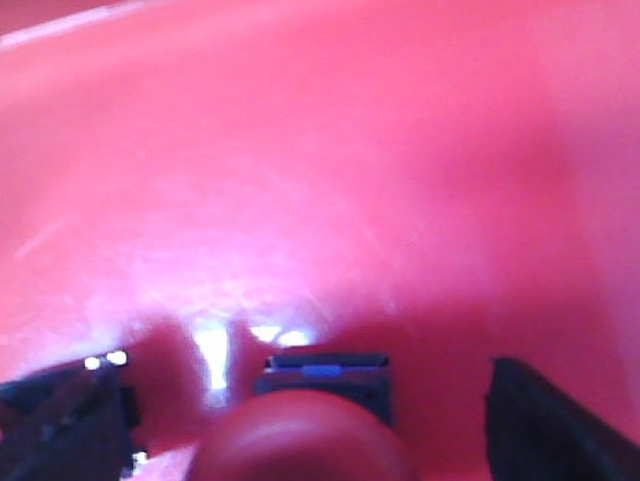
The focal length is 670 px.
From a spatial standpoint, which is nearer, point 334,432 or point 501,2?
point 334,432

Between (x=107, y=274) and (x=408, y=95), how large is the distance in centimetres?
9.5

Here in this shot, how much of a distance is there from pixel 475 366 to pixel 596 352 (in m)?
0.030

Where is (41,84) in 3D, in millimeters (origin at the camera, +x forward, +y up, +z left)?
(187, 44, 78)

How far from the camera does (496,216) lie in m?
0.179

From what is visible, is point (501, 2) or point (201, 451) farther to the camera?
point (501, 2)

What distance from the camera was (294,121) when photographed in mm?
184

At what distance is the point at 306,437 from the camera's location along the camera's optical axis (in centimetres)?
10.0

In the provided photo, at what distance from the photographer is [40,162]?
7.35 inches

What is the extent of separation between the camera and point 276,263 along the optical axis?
7.12 inches

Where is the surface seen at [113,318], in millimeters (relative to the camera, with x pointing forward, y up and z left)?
(182, -21, 56)

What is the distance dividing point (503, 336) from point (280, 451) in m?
0.093

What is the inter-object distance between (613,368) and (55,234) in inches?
5.94

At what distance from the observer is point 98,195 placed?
0.607 ft

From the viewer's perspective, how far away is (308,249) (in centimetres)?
18.0

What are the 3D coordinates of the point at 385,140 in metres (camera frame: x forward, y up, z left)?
(0.182, 0.027, -0.017)

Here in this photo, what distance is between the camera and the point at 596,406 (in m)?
0.174

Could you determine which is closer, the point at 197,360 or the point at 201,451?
the point at 201,451

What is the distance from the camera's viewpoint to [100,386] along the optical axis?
102 millimetres

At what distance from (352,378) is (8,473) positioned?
7.2 cm

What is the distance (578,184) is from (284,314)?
0.084 meters
